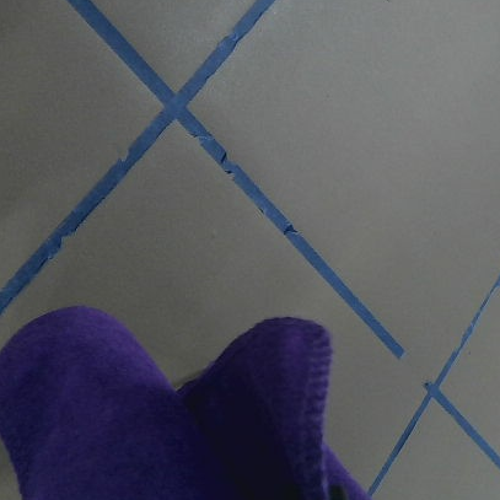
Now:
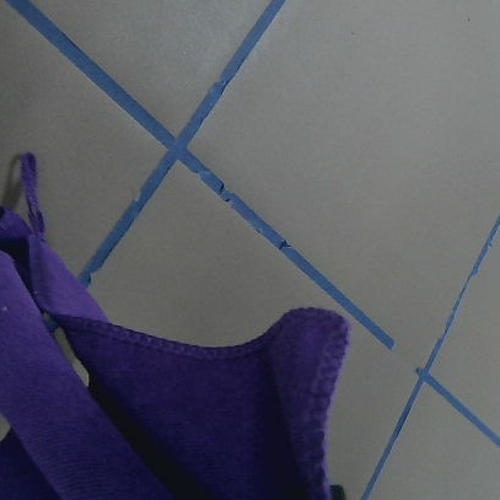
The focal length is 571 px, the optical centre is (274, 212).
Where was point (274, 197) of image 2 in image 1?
[283, 174]
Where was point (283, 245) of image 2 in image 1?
[288, 229]
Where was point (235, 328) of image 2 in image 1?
[226, 317]
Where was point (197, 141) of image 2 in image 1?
[199, 101]
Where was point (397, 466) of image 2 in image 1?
[395, 486]
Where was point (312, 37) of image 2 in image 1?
out of view
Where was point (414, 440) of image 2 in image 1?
[417, 459]
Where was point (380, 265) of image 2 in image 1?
[396, 264]
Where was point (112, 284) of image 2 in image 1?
[87, 253]
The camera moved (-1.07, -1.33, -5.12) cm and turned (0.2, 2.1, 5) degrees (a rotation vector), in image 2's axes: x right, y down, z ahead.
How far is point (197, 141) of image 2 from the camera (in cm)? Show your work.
Same point in image 1: (199, 101)
Lens distortion: small
Corrected for the turn = (199, 101) rotated by (-0.2, -2.1, -5) degrees = (168, 110)
Shift in y = 110 − 141 = -31 px
Pixels from centre = 110 − 212 = -102 px
Depth = (focal length × move down − pixels from centre × move ahead) / shift = (571 × (-1.33) − (-102) × (-5.12)) / (-31) = (-759.43 − 522.24) / (-31) = -1281.67 / (-31) = 41.3 cm
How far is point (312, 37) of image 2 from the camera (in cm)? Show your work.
Same point in image 1: out of view, so can't triangulate
Estimated depth ≈ 46.8 cm
